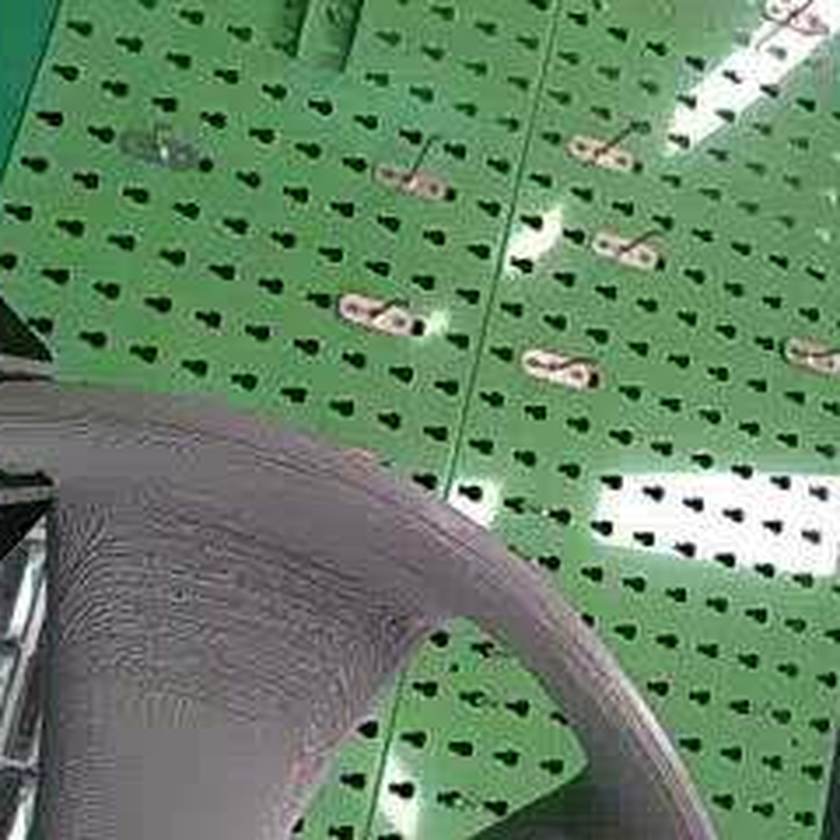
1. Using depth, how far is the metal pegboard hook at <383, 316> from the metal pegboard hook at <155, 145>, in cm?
27.8 cm.
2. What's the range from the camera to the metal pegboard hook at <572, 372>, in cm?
78.8 cm.
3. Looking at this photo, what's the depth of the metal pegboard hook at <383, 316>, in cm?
75.9 cm.
